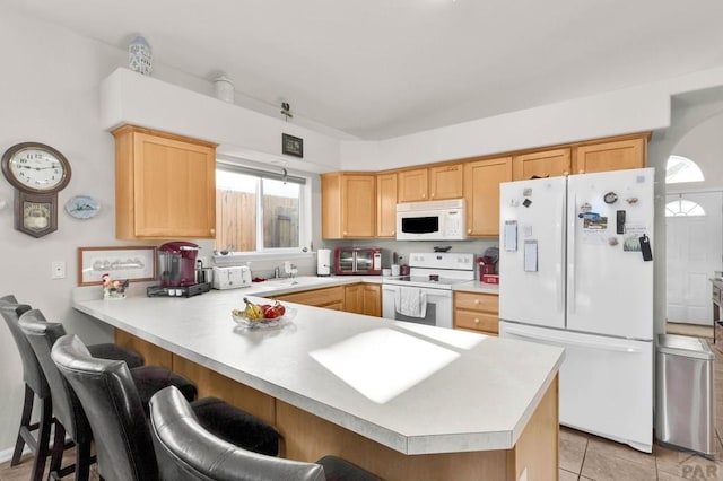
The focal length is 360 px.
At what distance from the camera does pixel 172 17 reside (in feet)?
7.34

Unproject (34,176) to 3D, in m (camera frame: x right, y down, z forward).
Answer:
(-2.04, -0.40, 2.22)

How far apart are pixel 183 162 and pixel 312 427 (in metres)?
2.27

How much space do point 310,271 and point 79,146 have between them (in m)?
2.43

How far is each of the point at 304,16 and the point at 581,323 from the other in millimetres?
2684

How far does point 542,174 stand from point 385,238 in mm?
1852

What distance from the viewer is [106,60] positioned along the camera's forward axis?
8.36 ft

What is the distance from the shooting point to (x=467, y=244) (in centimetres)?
388

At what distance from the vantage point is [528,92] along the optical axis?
3.21 metres

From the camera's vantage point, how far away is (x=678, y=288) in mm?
5672

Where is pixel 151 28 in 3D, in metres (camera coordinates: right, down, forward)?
(-1.39, -1.40, 2.36)

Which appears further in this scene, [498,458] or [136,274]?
[136,274]

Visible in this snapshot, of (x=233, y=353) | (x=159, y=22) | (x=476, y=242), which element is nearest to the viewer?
(x=233, y=353)

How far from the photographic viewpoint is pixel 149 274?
2760 mm

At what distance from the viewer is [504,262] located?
8.96ft

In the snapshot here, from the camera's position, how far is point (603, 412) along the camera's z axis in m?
2.34

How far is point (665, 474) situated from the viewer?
6.68 ft

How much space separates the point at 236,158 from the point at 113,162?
3.54ft

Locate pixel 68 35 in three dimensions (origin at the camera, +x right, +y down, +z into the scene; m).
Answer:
(-1.96, -1.37, 2.39)

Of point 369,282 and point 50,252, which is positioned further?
point 369,282

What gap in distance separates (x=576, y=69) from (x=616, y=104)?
413 mm

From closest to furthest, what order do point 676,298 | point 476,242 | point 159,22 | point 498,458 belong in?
1. point 498,458
2. point 159,22
3. point 476,242
4. point 676,298

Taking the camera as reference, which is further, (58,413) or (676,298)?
(676,298)
